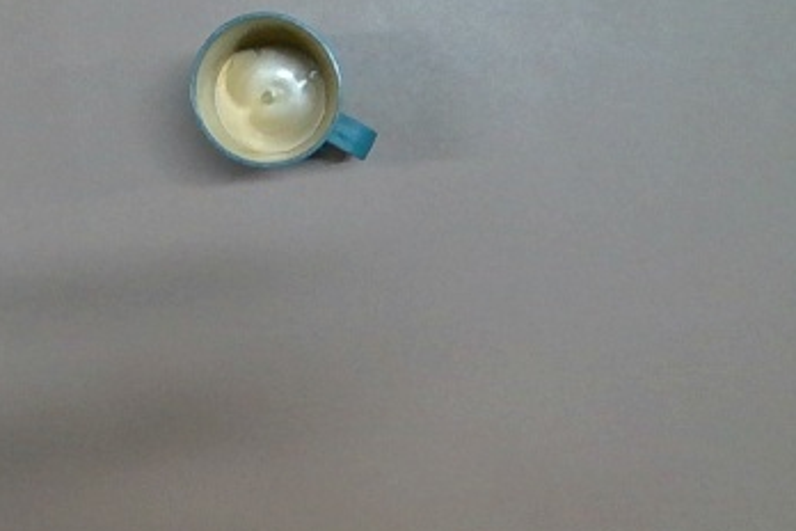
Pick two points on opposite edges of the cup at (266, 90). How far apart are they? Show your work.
Real size ~ 9.2 cm
Opposite edges: (231, 22), (303, 160)
Apparent size = sqrt((303 - 231)**2 + (160 - 22)**2) = 156 px
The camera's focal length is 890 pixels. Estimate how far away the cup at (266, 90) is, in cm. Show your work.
Distance = focal length * real size / apparent size = 890 * 9.2 / 156 = 52.5 cm
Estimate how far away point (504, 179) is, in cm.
57.5
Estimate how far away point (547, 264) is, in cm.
58.5
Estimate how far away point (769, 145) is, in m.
0.565
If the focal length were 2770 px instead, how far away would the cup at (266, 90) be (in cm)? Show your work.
Distance = focal length * real size / apparent size = 2770 * 9.2 / 156 = 163.4 cm
